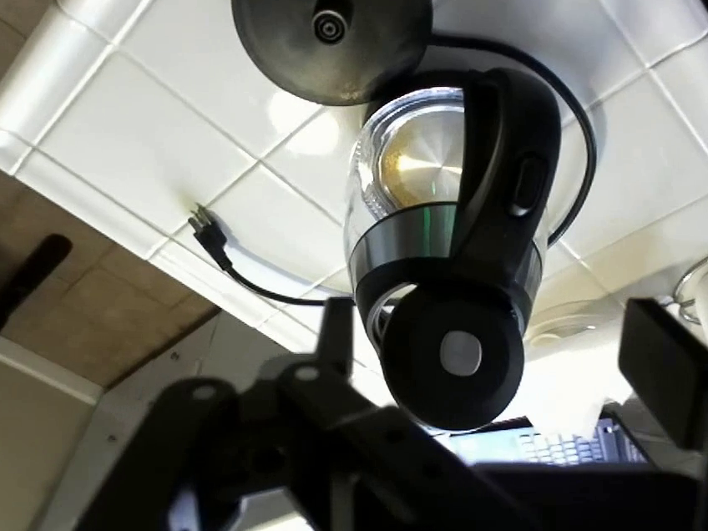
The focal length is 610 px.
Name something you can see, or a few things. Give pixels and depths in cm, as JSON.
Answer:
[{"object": "kettle", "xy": [406, 235], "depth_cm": 38.3}, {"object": "lid", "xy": [432, 360], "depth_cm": 35.9}]

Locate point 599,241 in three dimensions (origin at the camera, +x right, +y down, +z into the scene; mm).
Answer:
(252, -24, 622)

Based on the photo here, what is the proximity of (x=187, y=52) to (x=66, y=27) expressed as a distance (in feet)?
0.31

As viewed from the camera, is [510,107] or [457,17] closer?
[510,107]

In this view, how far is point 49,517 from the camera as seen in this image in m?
2.19

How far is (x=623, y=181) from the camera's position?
0.56 metres

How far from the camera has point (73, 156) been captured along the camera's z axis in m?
0.60

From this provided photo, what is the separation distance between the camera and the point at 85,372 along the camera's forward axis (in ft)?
8.50

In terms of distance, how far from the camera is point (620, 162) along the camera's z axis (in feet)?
1.80

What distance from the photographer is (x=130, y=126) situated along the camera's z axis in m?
0.57

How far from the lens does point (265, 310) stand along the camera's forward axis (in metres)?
0.74

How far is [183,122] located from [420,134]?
0.716ft

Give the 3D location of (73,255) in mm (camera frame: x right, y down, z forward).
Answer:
(-940, -33, 2088)

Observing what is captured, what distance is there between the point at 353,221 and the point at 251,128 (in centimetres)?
17.6

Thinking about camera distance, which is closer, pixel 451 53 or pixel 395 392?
pixel 395 392

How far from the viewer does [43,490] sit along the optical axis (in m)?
2.32

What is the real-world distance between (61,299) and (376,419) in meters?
2.42

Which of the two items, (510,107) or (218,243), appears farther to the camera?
(218,243)
